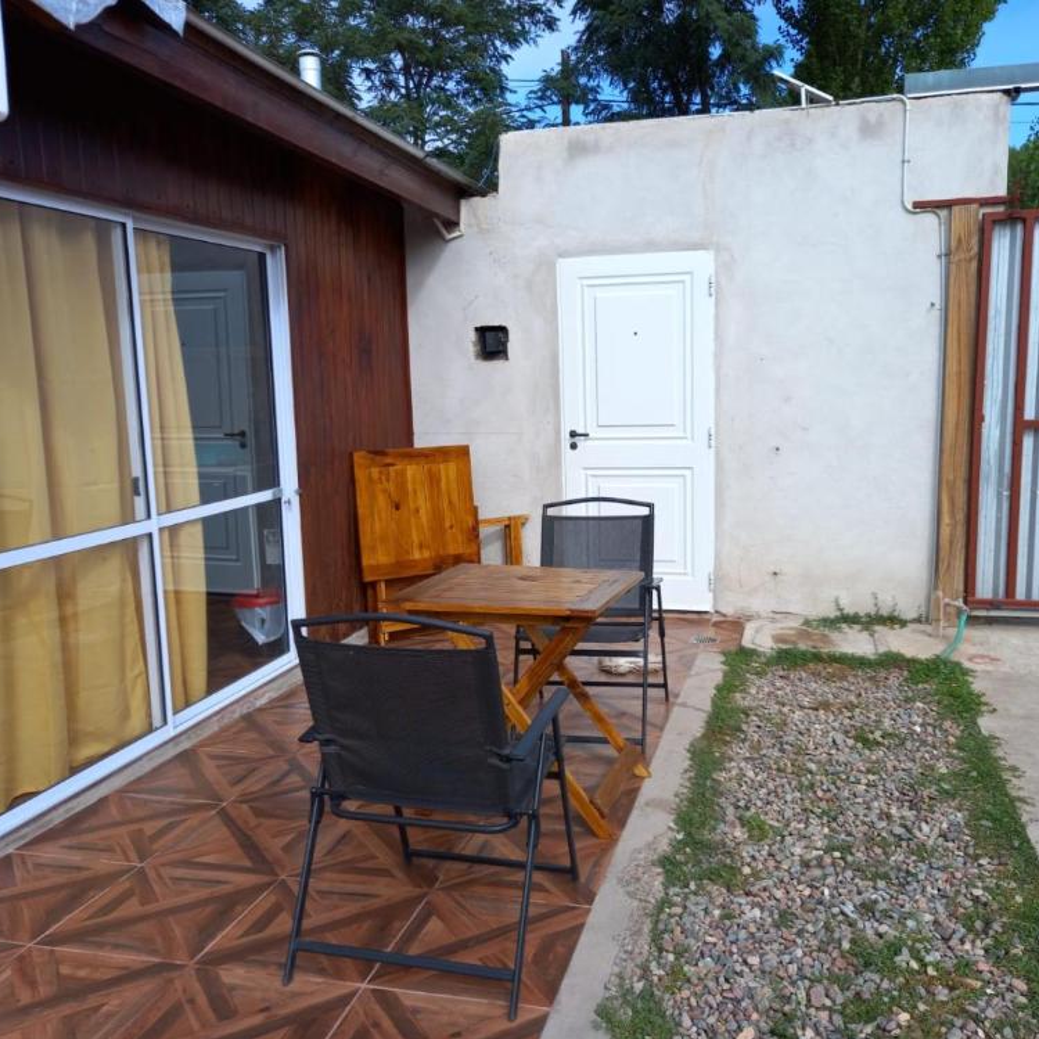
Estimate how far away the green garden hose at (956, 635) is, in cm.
523.6
